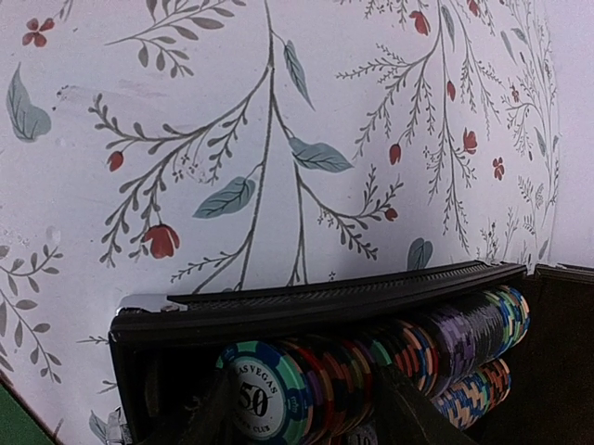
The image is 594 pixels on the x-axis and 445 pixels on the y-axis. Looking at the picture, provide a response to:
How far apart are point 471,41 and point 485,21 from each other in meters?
0.04

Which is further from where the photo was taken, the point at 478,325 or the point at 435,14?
the point at 435,14

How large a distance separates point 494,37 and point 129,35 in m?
0.23

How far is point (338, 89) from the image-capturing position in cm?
12.2

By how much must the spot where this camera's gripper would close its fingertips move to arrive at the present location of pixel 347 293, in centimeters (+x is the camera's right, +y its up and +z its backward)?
(1.6, 2.6, -1.7)

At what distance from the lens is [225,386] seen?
0.08 metres

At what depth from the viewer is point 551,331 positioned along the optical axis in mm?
133

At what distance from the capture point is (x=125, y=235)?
92 mm

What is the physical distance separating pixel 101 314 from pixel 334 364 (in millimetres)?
78

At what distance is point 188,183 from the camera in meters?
0.10

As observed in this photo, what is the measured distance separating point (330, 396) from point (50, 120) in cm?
11.8

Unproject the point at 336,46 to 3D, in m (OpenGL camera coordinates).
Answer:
(0.016, 0.073, -0.119)

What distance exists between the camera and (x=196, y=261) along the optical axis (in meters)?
0.10

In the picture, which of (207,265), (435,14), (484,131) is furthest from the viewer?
(484,131)

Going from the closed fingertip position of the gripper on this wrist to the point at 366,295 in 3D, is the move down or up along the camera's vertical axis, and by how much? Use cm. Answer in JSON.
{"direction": "up", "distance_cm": 2.6}

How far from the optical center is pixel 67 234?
0.272 ft

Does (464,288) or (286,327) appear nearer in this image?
(286,327)

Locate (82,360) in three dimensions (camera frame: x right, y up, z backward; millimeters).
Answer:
(-77, -50, -87)

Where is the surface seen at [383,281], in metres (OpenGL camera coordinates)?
(0.037, -0.026, -0.132)

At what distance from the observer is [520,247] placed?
21.0 cm

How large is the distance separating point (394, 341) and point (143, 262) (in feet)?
0.28

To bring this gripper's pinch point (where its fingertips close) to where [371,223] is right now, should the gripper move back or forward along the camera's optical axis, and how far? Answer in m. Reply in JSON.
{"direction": "forward", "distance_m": 0.042}

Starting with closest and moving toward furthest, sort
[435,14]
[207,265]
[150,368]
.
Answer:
[150,368], [207,265], [435,14]

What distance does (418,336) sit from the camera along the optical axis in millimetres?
98

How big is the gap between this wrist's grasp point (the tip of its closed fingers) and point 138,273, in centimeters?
6.5

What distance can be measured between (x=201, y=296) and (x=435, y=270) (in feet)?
0.38

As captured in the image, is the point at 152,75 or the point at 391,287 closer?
the point at 152,75
